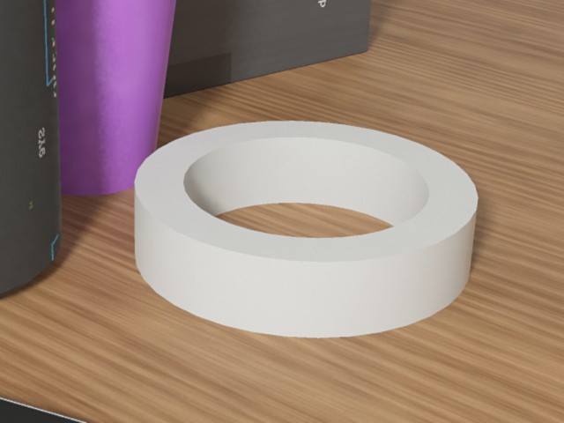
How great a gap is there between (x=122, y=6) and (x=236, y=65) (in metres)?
0.140

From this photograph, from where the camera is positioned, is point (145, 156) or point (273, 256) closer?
point (273, 256)

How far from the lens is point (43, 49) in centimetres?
38.7

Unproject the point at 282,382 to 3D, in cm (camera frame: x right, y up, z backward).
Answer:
(0.0, -4.6, -37.2)

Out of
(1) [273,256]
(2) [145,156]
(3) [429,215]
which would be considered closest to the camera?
(1) [273,256]

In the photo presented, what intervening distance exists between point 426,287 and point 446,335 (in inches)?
0.58

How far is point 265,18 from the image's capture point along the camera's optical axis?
1.898 feet

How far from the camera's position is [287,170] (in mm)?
470

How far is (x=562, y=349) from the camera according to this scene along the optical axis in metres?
0.394

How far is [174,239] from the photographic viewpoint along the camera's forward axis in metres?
0.399

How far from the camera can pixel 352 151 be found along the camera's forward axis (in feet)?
1.522

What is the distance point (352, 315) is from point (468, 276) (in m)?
0.052

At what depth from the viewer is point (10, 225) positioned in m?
0.391

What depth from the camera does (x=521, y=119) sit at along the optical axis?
0.557m

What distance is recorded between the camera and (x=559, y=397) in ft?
1.216

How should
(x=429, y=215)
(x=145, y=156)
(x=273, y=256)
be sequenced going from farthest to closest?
(x=145, y=156), (x=429, y=215), (x=273, y=256)

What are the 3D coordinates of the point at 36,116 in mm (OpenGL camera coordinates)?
(-68, 26, -389)

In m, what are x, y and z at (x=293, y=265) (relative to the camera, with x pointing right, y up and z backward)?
(0.003, -0.015, -0.384)

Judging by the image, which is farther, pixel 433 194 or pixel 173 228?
pixel 433 194

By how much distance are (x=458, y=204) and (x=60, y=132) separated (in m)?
0.135

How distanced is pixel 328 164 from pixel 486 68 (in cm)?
16.8

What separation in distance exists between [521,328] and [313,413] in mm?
78

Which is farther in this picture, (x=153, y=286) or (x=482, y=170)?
(x=482, y=170)
